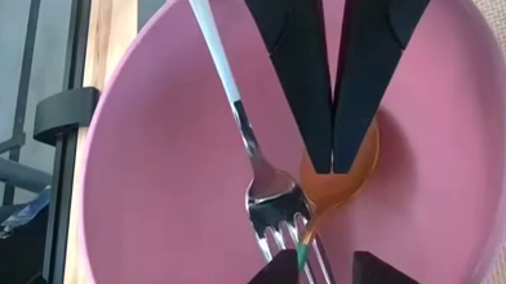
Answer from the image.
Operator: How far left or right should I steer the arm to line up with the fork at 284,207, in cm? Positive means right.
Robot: -1.1
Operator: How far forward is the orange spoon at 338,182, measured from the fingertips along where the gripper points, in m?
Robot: 0.060
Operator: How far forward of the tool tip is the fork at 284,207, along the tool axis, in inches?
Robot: 1.9
